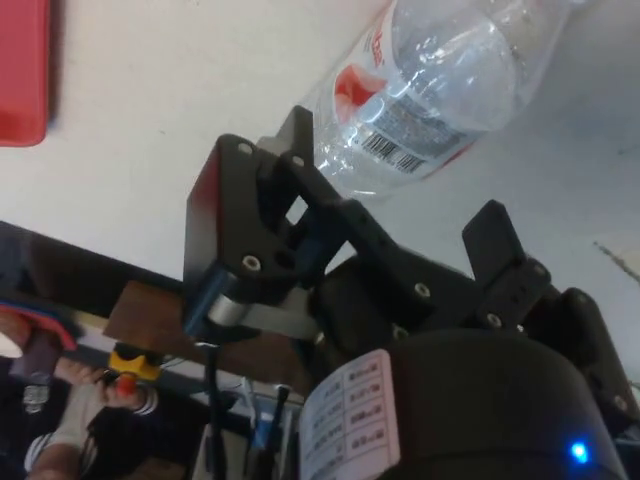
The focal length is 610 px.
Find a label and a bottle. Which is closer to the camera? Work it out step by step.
Label: at (396, 130), depth ~ 25.6 cm
Bottle: at (441, 72), depth ~ 22.9 cm
Depths: 22.9 < 25.6
Closer to the camera: bottle
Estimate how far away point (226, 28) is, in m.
0.308
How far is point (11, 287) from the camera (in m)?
1.131
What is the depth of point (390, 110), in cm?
24.8
